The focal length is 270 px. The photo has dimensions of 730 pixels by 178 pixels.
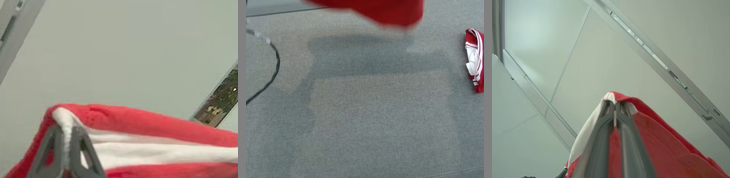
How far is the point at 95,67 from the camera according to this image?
2.419 feet

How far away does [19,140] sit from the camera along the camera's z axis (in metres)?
0.68

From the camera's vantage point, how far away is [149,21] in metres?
0.78

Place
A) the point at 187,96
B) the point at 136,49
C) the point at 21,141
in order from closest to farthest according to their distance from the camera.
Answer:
the point at 21,141 < the point at 136,49 < the point at 187,96

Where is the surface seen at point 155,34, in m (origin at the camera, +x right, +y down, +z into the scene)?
(0.101, -0.157, 0.827)

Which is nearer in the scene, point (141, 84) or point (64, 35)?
point (64, 35)

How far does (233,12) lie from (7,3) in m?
0.82

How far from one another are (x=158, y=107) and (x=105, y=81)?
0.34 meters

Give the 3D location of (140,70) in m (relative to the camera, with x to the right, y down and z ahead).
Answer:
(0.063, -0.057, 0.872)

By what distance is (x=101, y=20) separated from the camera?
666mm

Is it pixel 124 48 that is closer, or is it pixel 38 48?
pixel 38 48

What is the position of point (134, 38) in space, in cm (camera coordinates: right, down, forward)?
(3.9, -13.9, 77.8)

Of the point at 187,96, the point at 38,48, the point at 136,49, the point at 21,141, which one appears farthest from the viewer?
the point at 187,96

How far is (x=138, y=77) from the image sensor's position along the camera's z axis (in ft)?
2.92

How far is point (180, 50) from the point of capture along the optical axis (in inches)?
37.36

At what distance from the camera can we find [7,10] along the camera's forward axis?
1.624 ft

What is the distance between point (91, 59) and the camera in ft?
2.33

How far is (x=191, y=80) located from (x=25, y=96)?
2.249ft

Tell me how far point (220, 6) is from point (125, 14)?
0.40 meters

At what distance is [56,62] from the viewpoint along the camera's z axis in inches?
25.04

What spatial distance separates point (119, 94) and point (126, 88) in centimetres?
3.0

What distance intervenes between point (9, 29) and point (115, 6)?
27.3 centimetres

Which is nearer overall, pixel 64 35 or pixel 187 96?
pixel 64 35
